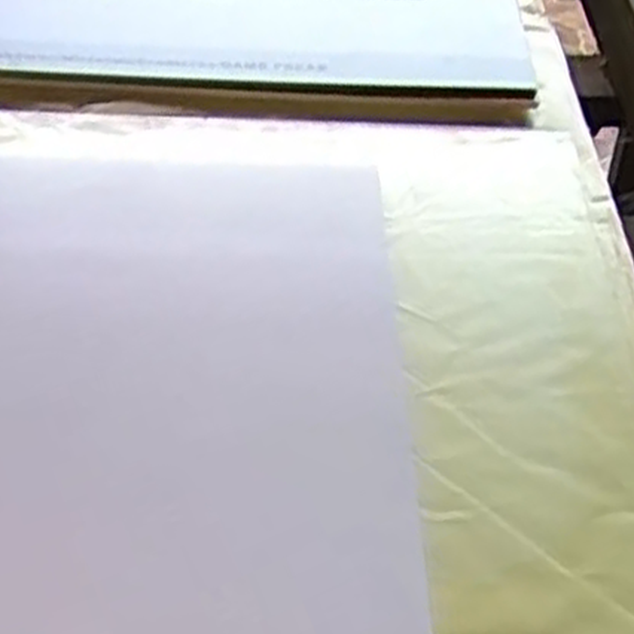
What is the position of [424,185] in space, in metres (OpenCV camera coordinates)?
(0.072, -0.089, 0.668)

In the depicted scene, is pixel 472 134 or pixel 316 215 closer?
pixel 316 215

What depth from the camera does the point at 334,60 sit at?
2.477ft

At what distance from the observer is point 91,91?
0.705 m

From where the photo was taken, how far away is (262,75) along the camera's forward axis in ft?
2.401

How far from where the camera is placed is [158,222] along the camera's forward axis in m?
0.598

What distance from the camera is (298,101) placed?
0.721 meters

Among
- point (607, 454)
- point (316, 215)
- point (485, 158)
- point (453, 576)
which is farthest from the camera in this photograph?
point (485, 158)

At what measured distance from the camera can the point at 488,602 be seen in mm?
471

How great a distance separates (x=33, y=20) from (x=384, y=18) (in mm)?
284

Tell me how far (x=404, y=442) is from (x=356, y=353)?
6.7 cm

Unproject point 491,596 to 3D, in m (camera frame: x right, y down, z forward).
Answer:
(0.089, 0.144, 0.474)

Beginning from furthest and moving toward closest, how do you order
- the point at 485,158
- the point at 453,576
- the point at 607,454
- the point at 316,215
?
the point at 485,158
the point at 316,215
the point at 607,454
the point at 453,576

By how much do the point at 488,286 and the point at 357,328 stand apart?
0.315 ft

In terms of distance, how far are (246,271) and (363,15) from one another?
312 millimetres

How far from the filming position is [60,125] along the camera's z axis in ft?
2.273

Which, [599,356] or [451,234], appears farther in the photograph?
[451,234]

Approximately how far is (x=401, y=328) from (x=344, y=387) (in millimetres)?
61

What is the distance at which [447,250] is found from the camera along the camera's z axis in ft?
2.074

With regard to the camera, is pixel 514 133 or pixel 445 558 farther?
pixel 514 133

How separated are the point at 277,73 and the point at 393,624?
0.444 meters

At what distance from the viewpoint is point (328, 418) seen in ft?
1.743

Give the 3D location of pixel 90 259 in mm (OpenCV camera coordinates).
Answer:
(-146, -36, 582)
